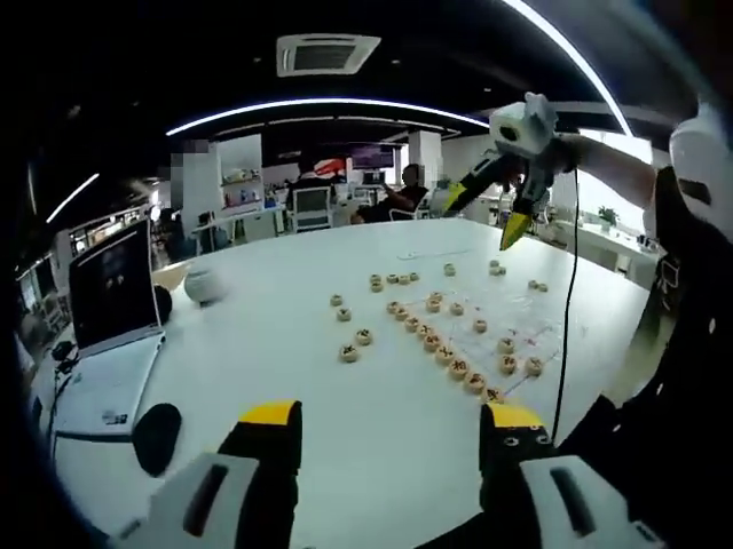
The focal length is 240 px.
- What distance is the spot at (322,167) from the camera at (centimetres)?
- 527.5 cm
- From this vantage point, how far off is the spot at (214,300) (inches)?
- 18.8 in
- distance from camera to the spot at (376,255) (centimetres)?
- 71.0 cm
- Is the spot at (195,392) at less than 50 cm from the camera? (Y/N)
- Y
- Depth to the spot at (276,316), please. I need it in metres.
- 0.414 m
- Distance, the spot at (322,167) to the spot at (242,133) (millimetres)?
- 2258 mm
